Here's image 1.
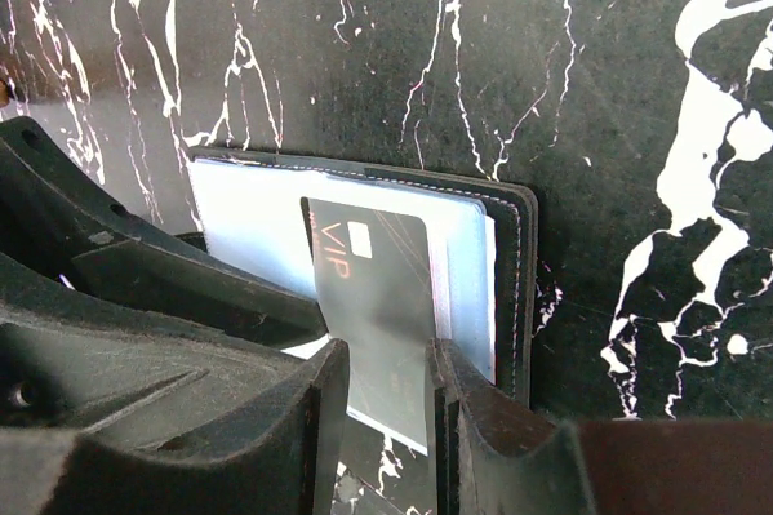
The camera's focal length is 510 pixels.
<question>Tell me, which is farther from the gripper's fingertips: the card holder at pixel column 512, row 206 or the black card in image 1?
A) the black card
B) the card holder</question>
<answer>B</answer>
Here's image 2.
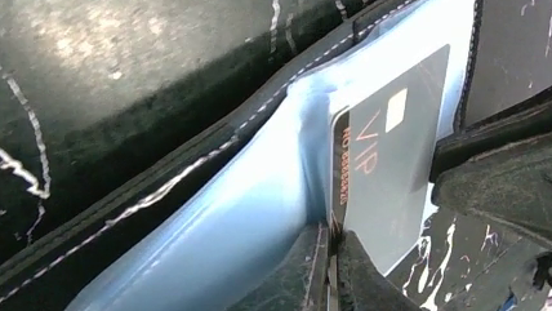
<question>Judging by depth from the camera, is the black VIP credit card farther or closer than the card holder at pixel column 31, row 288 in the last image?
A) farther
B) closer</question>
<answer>A</answer>
